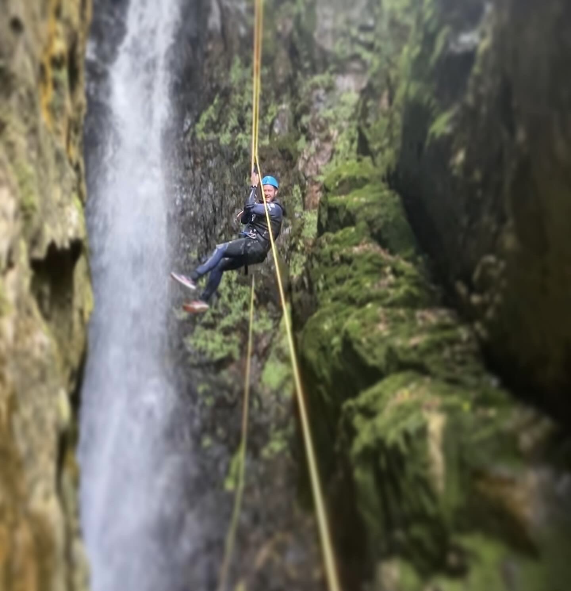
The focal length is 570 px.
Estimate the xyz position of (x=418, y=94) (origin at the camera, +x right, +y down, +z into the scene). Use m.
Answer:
(1.55, -2.35, 6.65)

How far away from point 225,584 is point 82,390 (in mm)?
2910

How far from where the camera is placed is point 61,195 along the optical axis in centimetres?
666

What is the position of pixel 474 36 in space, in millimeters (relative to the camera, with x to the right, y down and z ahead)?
(1896, -2600, 5711)

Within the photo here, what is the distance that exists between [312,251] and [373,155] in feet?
5.20

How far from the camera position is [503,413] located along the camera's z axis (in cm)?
454

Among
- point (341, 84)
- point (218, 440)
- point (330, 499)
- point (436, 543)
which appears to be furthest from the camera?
point (341, 84)

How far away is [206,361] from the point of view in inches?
289

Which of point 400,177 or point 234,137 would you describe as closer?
point 400,177

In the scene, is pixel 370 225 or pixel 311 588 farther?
pixel 370 225

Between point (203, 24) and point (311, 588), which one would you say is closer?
point (311, 588)

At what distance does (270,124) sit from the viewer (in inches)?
388

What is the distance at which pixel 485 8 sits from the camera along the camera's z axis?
219 inches

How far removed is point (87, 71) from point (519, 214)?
893 cm

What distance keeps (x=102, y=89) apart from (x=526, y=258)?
890 centimetres

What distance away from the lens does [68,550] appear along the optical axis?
4582 millimetres

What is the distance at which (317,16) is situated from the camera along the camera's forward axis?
1013 cm

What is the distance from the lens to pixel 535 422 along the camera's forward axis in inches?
173

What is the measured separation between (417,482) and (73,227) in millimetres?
4721

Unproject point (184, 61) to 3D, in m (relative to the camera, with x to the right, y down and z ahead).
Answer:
(-2.00, -4.64, 11.27)

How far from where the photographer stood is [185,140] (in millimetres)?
10492

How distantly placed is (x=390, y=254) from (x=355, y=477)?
8.89 feet

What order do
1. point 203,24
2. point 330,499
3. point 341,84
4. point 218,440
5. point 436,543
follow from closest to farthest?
point 436,543
point 330,499
point 218,440
point 341,84
point 203,24
